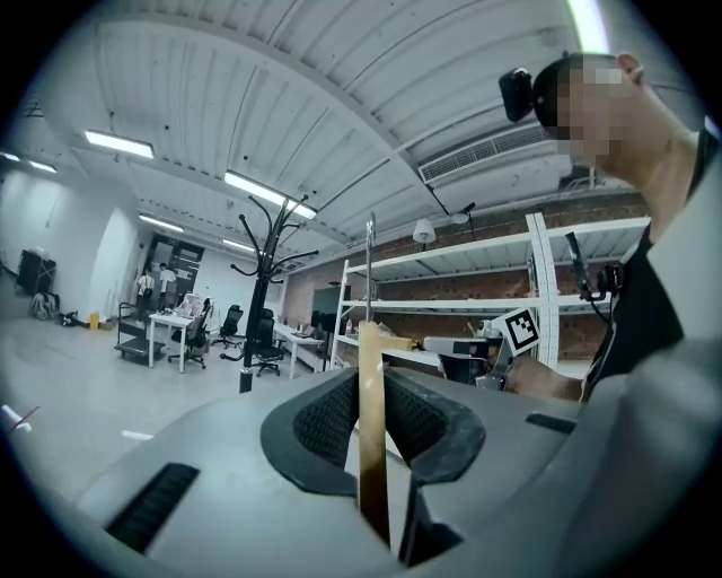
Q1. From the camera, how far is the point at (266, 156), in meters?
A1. 1.577

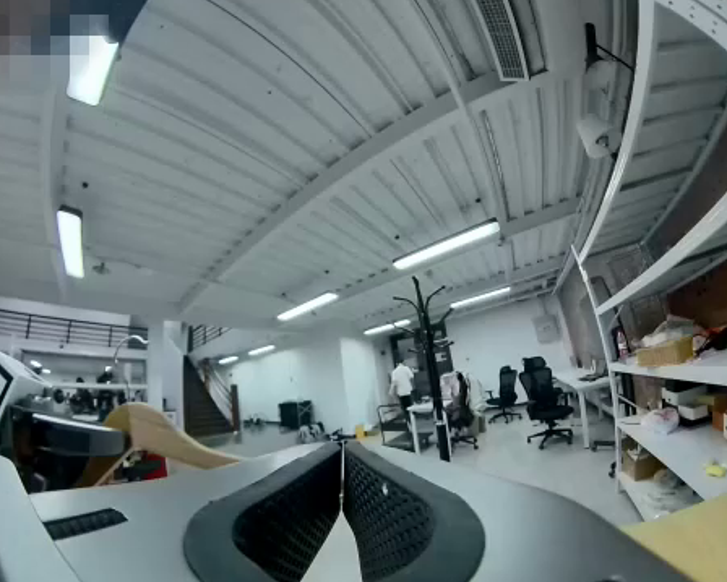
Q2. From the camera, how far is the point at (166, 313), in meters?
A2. 3.398

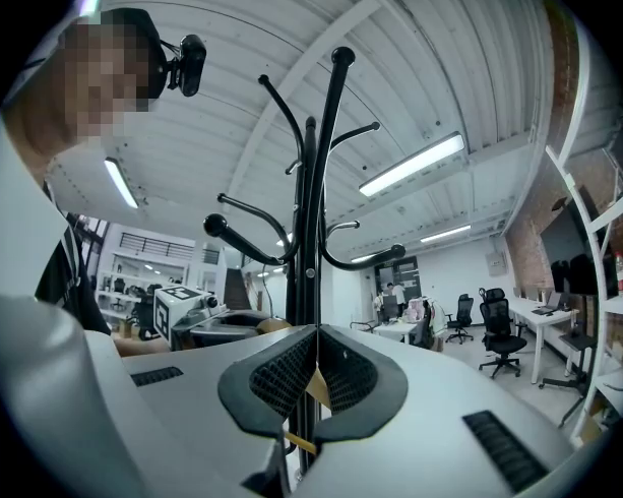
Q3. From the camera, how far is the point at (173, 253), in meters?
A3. 3.382

